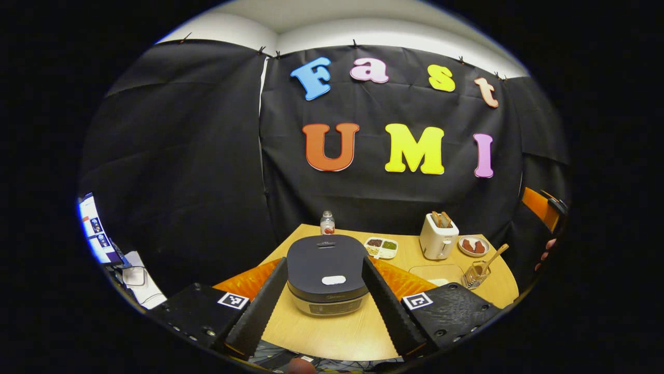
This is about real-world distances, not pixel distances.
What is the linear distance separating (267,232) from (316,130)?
2.736 feet

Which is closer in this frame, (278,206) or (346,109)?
(346,109)

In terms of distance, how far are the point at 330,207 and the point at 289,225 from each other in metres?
0.346

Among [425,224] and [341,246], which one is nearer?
[341,246]

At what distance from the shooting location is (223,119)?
26.35 inches

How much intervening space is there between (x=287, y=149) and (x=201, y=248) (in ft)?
2.687

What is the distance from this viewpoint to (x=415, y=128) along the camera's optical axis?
2.469 ft

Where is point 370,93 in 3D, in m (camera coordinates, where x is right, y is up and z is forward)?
(0.220, 0.613, 0.762)

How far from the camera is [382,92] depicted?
2.435 ft

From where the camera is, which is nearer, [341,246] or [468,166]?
[341,246]

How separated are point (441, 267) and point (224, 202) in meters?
1.093

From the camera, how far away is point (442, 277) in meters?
0.417

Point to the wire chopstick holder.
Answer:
[472, 276]

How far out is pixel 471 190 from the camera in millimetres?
681

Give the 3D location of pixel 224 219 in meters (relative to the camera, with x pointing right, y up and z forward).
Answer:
(-0.597, -0.187, 0.775)

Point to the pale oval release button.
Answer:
[334,281]

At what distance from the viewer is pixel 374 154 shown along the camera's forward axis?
33.37 inches

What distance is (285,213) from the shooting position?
3.484ft

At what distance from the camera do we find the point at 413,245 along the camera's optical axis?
67.3 cm
